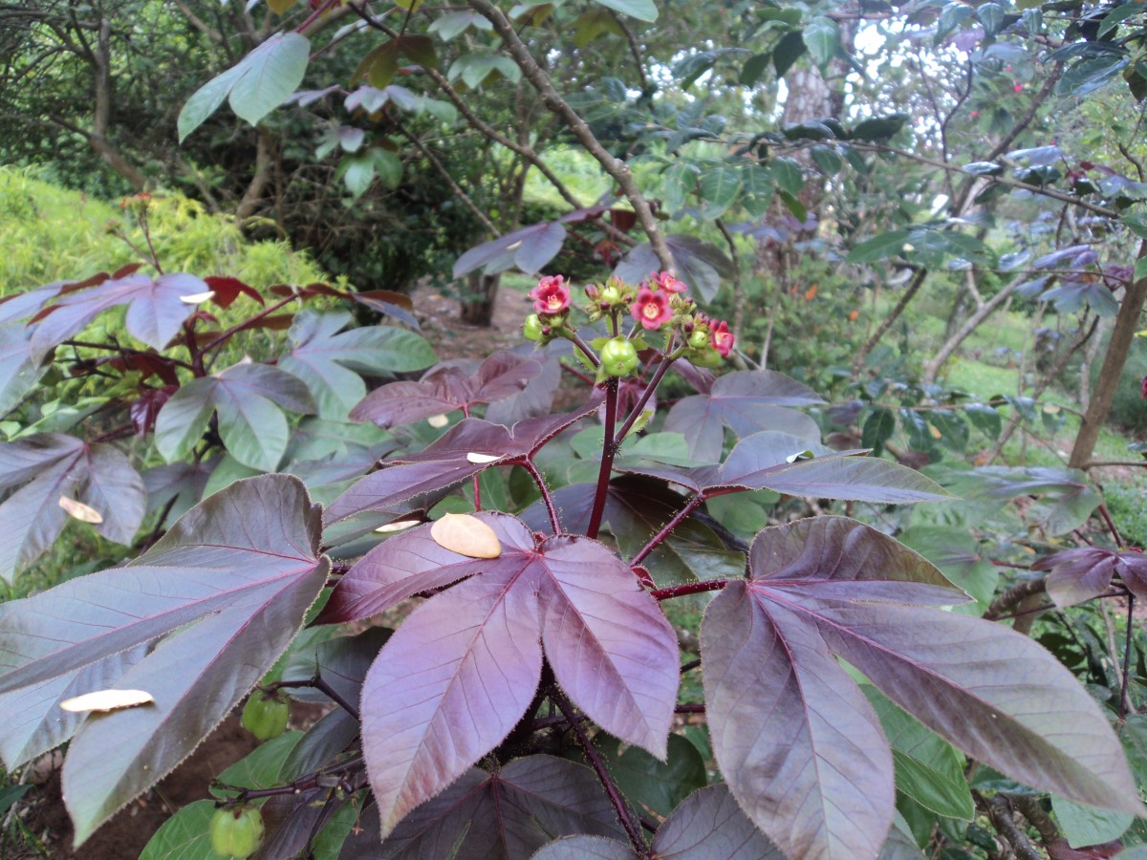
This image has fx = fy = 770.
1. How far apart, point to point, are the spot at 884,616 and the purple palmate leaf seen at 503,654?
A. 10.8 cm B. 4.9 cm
A
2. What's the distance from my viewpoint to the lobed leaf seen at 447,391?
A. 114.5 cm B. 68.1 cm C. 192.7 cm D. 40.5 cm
D
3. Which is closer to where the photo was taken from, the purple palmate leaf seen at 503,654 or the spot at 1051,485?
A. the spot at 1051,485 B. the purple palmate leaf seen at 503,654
B
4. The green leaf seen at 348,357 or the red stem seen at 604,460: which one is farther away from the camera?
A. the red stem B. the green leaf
B
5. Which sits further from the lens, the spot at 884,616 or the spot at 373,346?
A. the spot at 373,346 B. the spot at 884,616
A
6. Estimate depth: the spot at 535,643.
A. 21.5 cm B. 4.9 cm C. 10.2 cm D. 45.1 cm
A
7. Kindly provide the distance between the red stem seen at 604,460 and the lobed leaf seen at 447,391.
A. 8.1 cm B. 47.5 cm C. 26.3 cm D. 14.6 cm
D
